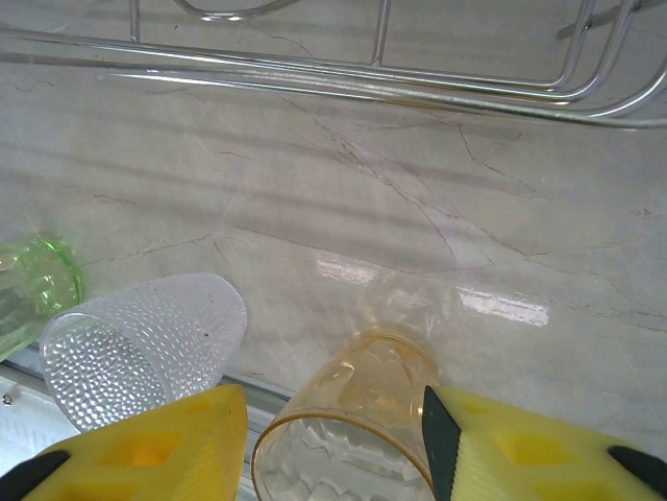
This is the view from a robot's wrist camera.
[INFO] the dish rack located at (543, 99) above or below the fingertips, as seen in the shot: above
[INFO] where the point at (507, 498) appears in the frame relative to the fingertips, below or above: below
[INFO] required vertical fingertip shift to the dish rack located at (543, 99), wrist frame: up: 5.6 centimetres
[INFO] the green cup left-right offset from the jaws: left: 18.0 centimetres
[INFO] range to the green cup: 25.0 centimetres
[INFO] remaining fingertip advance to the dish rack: 9.8 centimetres
